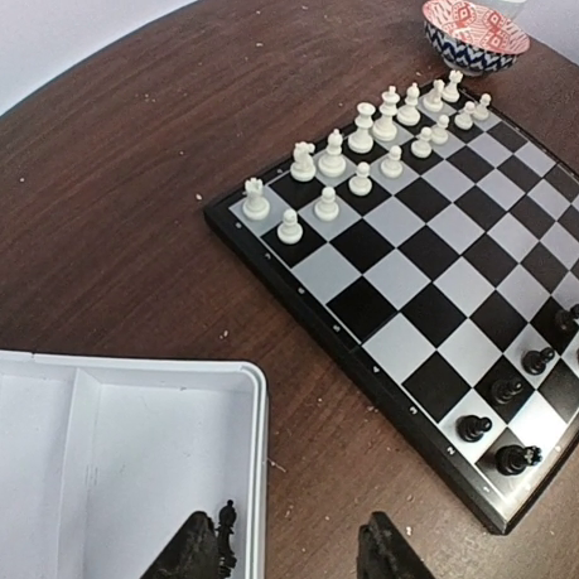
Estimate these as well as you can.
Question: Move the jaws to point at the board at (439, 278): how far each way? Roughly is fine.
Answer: 96mm right, then 0mm up

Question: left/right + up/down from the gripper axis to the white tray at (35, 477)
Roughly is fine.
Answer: 157mm left, then 98mm down

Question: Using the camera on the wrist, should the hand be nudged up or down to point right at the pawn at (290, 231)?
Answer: Up

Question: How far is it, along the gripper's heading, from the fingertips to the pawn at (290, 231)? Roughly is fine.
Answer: 199mm

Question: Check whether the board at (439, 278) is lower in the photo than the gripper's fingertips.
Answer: No

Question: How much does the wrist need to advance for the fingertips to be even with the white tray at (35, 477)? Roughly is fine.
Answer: 95mm

